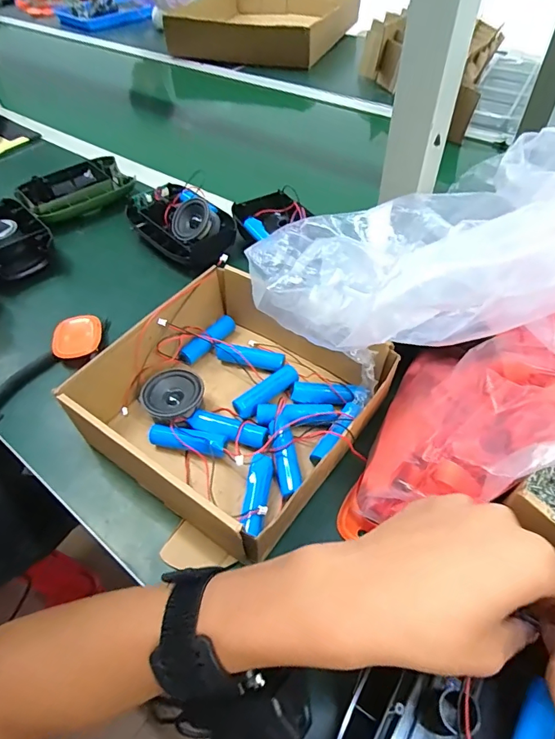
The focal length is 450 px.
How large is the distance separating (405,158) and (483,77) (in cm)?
78.2

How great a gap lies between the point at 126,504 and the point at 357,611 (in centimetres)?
23.2

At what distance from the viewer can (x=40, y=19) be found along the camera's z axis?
1.640 metres

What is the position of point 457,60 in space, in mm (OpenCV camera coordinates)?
(144, -247, 377)

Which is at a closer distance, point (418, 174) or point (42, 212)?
point (418, 174)

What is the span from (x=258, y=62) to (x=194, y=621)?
4.133 feet

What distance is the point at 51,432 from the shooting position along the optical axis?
40.5cm

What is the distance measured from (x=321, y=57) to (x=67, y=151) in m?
0.650

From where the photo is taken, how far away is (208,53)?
3.809ft

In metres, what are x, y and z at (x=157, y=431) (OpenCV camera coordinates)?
(-0.102, 0.053, 0.375)

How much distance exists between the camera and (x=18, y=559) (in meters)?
0.593

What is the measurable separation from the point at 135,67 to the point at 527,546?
2551mm

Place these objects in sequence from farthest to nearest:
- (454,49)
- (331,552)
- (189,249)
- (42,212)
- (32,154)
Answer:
(32,154) → (42,212) → (189,249) → (454,49) → (331,552)

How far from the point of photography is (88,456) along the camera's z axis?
0.390 metres

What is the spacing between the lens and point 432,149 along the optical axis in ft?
1.382

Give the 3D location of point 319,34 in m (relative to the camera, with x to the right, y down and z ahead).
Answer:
(0.095, -0.769, 1.076)

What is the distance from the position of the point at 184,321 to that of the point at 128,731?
921mm

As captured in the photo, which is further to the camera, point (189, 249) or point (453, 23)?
point (189, 249)

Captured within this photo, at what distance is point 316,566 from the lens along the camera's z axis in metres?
0.212

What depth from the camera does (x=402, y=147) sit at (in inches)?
16.57

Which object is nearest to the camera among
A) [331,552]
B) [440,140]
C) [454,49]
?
[331,552]

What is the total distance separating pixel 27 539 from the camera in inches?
22.86

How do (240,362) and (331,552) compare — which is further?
(240,362)
